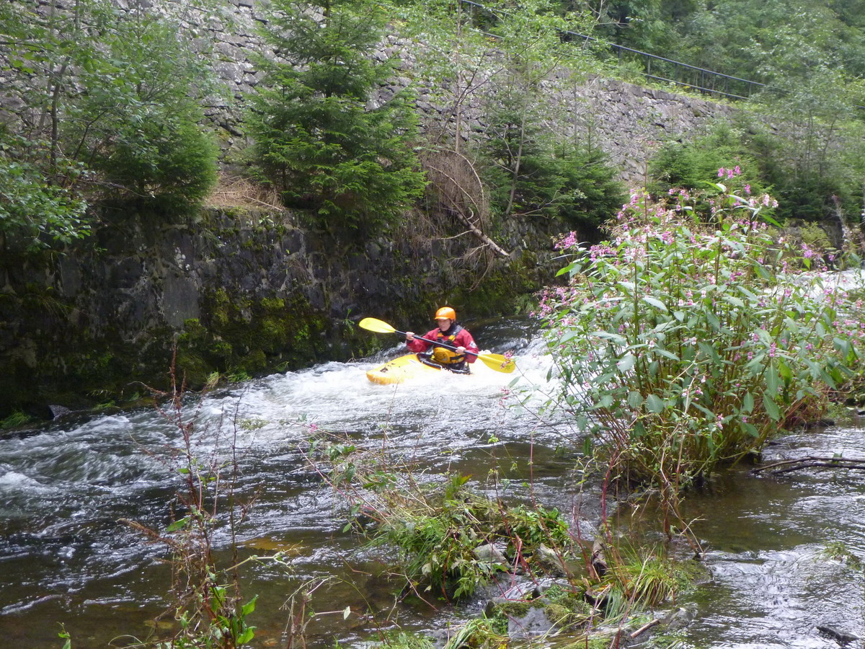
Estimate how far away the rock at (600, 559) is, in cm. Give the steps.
Opposite edges: (594, 540), (603, 575)
Physical size ≈ 15.6 cm
Size in pixels = sqrt((603 - 594)^2 + (575 - 540)^2) = 36 px
Focal length ≈ 1170 px
Depth = focal length * physical size / size in pixels = 1170 * 15.6 / 36 = 507.0 cm
